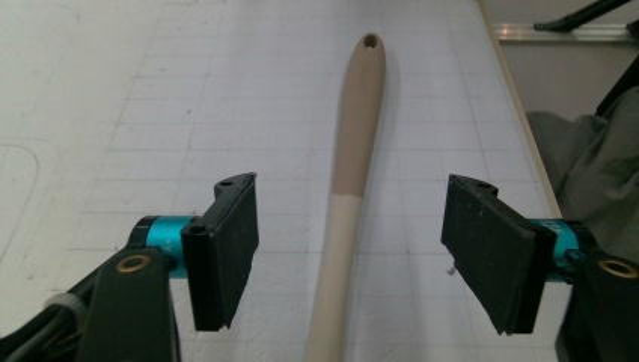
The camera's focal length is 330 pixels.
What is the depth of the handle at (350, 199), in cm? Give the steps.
True span ≈ 1.6 cm
Opposite edges: (330, 196), (363, 201)
Span in the image = √((363 - 330)² + (201 - 196)²) = 33 px
Depth = focal length · true span / span in the image = 330 · 1.6 / 33 = 16.0 cm
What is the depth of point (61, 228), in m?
0.167
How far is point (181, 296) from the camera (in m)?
0.142
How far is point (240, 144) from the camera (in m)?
0.188
